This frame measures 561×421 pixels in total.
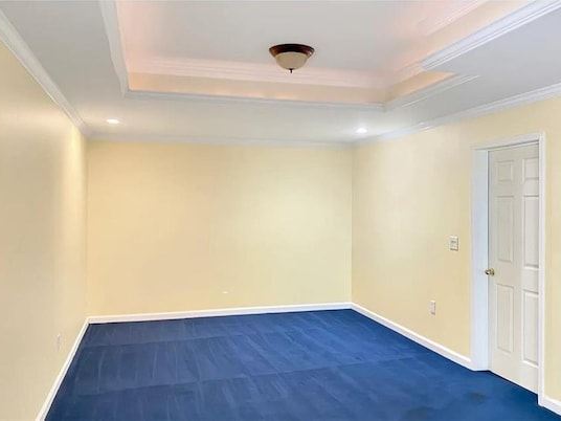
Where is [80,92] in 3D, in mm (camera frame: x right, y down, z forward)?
(-1496, -880, 3613)

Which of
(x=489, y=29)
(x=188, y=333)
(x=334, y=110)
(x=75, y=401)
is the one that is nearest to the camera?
(x=489, y=29)

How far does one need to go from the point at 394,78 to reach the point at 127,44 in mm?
2257

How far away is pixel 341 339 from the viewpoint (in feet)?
16.9

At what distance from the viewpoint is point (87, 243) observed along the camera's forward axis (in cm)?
582

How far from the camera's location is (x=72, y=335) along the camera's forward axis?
15.2ft

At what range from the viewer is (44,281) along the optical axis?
3.31m

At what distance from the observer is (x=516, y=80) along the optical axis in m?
3.13

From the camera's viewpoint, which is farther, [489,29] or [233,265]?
[233,265]

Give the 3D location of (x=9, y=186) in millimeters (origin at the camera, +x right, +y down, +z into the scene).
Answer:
(-1387, -121, 2491)

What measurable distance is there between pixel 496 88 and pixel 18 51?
119 inches

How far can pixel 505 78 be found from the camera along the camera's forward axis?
3.08 meters

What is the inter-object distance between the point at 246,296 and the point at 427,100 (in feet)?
12.0

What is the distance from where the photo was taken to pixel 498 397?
3.59 meters

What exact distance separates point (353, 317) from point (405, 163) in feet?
7.04

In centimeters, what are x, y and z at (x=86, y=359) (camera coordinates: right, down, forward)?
(-181, 139, 450)

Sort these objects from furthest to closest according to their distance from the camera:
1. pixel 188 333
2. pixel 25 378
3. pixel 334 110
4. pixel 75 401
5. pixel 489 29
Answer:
pixel 188 333 → pixel 334 110 → pixel 75 401 → pixel 25 378 → pixel 489 29

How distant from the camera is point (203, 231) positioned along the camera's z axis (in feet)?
20.5

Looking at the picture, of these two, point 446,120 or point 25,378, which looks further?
point 446,120

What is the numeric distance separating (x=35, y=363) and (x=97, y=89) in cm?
191

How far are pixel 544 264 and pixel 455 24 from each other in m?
1.81

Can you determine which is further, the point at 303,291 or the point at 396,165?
the point at 303,291

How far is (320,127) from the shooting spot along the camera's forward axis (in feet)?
17.1
